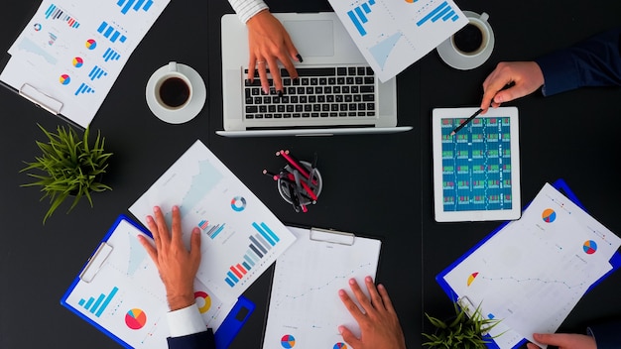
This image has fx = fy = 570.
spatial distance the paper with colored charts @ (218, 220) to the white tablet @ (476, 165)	0.57 meters.
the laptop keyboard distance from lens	1.18 meters.
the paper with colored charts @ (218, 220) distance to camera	1.22 meters.
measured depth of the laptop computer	1.19 meters.
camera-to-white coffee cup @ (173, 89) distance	1.21 meters.
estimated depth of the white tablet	1.22 meters.
